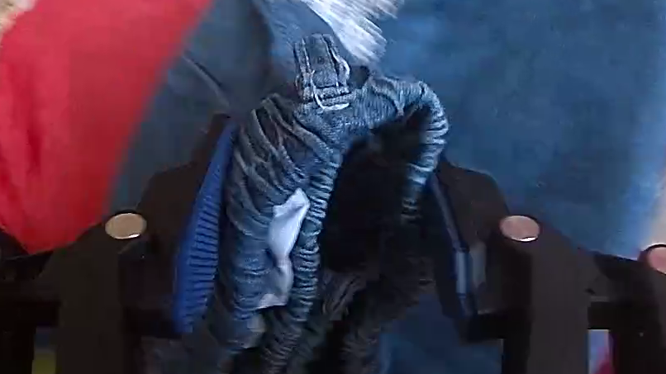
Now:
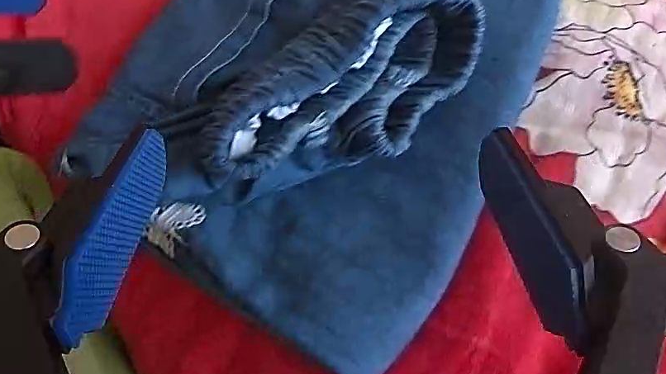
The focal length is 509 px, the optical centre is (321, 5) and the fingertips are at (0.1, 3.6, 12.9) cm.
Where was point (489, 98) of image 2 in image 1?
[593, 233]
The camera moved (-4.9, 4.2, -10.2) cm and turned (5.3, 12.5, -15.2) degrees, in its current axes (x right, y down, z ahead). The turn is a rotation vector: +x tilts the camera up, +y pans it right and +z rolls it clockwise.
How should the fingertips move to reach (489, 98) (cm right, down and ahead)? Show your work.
Match in image 1: (593, 233)
Lens distortion: too large to triangulate
Estimated depth ≈ 21.3 cm
Right of the camera ≈ 7.4 cm
Down from the camera ≈ 4.1 cm
Offset = (right, down, depth) - fingertips = (7.4, 4.1, 21.3) - (0.1, 3.6, 12.9) = (7.3, 0.5, 8.4) cm
Between the fingers? no
